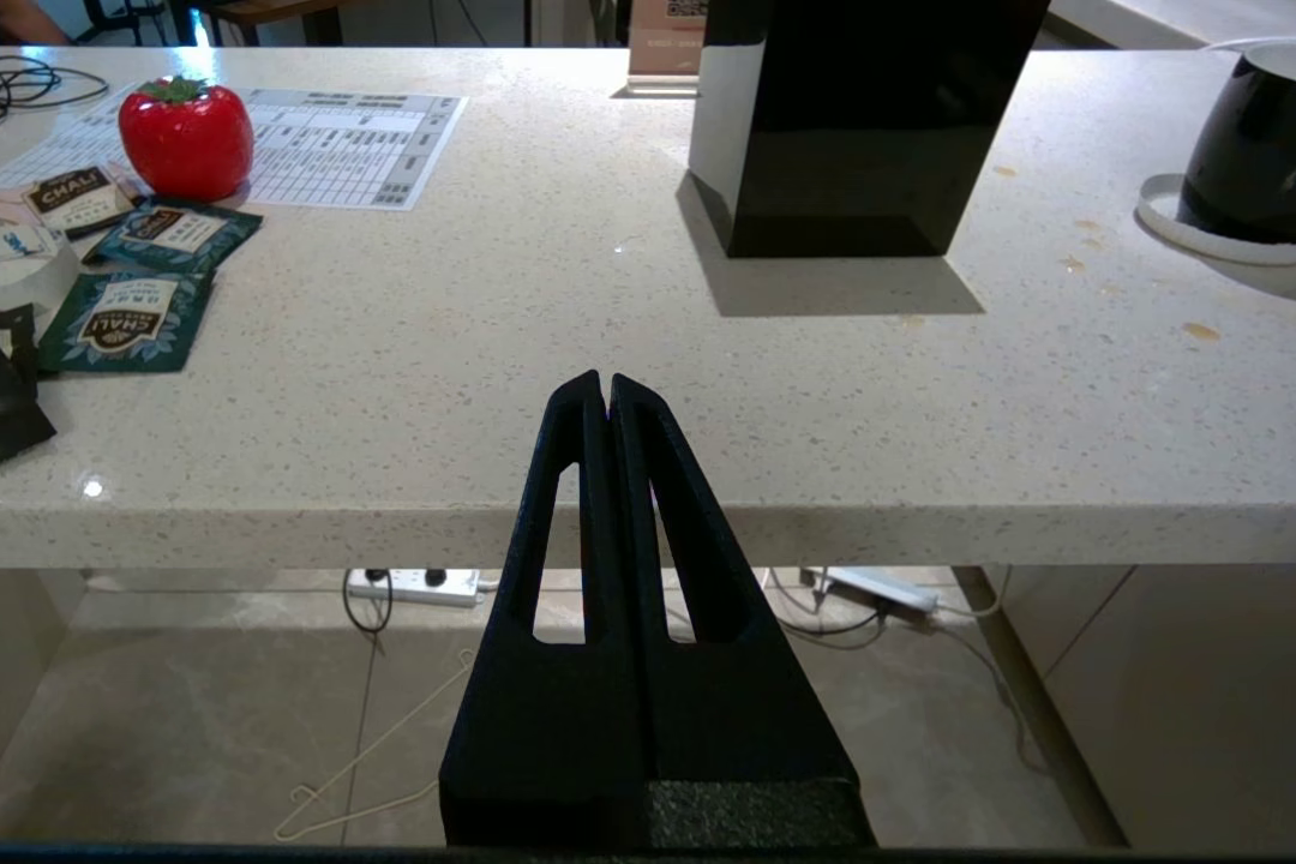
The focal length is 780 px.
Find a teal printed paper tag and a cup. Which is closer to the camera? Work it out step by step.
Teal printed paper tag: pixel (124, 325), depth ~ 39.1 cm
Cup: pixel (1243, 184), depth ~ 44.4 cm
Compare the depths: 39.1 < 44.4
Closer to the camera: teal printed paper tag
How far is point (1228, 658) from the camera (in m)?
0.813
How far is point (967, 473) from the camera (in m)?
0.330
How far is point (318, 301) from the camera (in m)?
0.426
